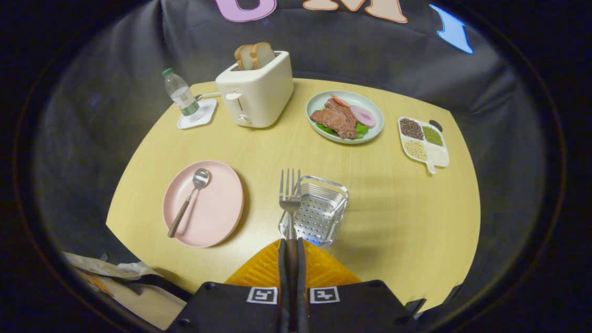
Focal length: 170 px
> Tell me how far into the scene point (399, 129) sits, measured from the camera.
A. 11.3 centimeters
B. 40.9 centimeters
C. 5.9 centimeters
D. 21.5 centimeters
B
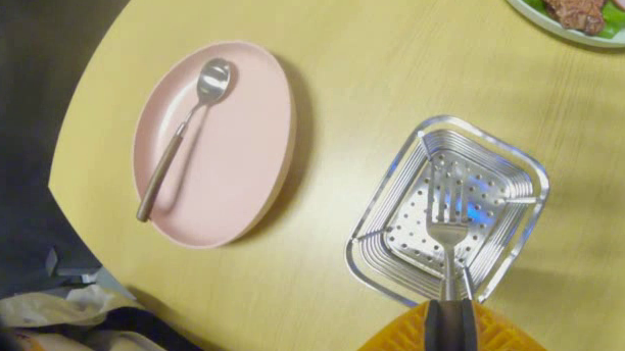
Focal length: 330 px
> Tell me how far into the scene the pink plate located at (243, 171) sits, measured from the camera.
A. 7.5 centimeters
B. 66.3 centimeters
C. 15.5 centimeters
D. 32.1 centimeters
D
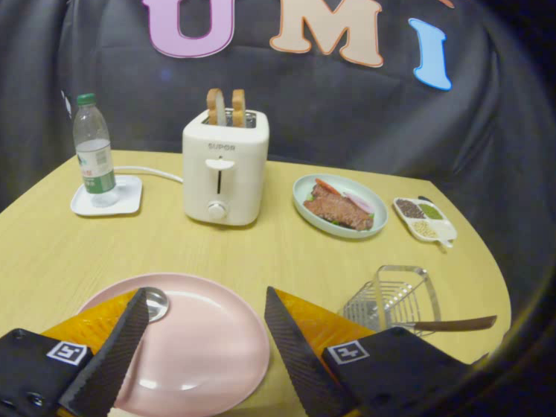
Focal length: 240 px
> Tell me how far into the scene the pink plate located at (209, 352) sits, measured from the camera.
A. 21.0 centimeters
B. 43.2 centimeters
A
